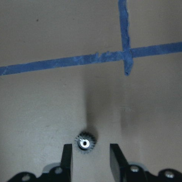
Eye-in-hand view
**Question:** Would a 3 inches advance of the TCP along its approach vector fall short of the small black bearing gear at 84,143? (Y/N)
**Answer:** N

